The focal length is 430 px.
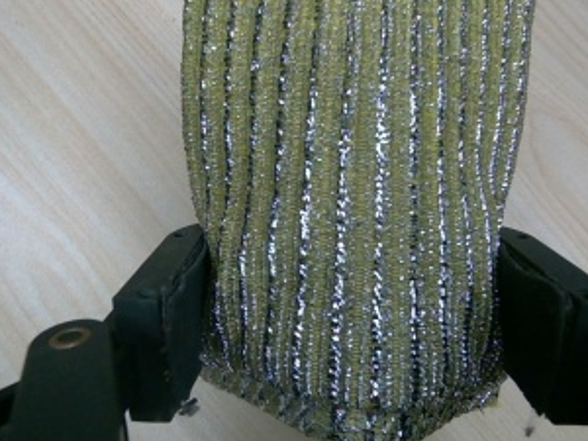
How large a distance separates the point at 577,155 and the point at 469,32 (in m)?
0.144

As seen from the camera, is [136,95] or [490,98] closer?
[490,98]

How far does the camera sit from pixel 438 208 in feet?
0.237

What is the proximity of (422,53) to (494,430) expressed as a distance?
146 millimetres

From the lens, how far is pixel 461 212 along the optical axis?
0.074 metres

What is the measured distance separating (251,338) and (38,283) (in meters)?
0.112

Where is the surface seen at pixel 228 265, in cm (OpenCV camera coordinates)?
(-1.2, 0.8, 8.0)

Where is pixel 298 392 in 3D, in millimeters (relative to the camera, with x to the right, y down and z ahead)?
(1, 30, 75)

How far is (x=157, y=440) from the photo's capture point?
0.146 meters

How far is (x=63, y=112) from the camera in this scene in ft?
0.547

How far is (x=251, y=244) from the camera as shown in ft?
0.254

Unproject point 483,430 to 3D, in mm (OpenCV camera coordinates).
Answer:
(70, 78, 154)

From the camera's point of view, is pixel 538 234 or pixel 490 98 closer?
pixel 490 98

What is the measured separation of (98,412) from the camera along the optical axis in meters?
0.052

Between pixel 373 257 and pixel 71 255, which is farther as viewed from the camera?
pixel 71 255

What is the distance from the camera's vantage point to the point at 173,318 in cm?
7.0

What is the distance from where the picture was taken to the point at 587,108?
18.6 cm

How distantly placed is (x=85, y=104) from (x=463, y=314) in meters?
0.158

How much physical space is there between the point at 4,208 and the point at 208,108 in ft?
0.395

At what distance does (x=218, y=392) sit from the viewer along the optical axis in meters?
0.150

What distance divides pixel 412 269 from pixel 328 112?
0.030 m
